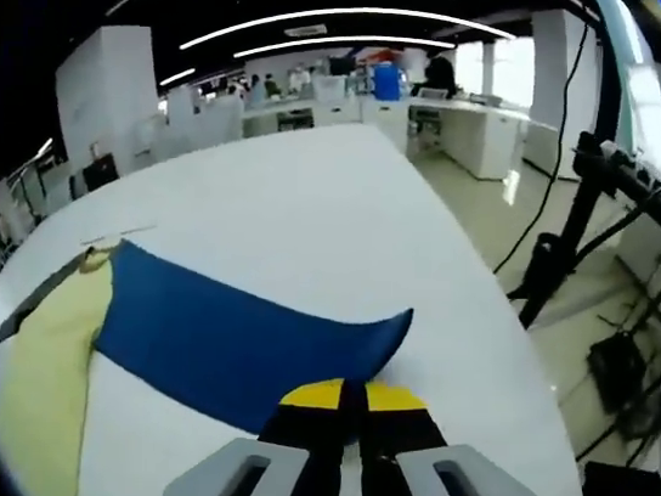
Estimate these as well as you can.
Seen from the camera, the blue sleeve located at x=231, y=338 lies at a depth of 18.3 cm.
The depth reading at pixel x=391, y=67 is 188.5 cm.
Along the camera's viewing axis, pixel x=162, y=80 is 379.9 cm out.
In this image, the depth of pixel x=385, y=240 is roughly 27.8 cm.
